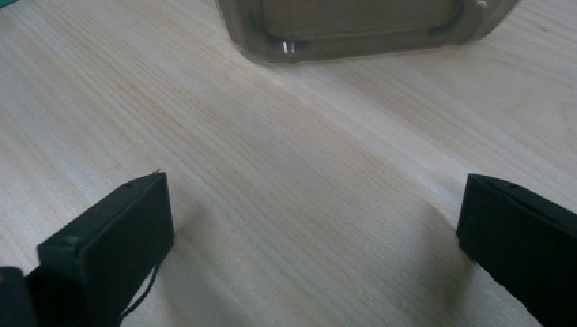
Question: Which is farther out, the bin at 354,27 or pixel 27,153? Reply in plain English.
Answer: Of the bin at 354,27 and pixel 27,153, the camera is farther from the bin at 354,27.

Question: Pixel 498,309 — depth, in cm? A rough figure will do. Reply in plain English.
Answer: Relative to the camera, pixel 498,309 sits at a depth of 9 cm.

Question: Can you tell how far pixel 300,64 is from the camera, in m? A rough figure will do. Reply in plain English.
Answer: From where the picture was taken, pixel 300,64 is about 0.13 m away.

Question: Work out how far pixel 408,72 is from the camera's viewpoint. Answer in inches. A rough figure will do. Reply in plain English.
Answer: The distance between the lens and pixel 408,72 is 5 in.

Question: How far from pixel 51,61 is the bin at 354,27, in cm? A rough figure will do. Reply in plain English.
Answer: Measured point to point, the bin at 354,27 and pixel 51,61 are 14 cm apart.

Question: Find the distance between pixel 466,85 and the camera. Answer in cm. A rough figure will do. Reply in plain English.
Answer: The distance between the lens and pixel 466,85 is 13 cm.

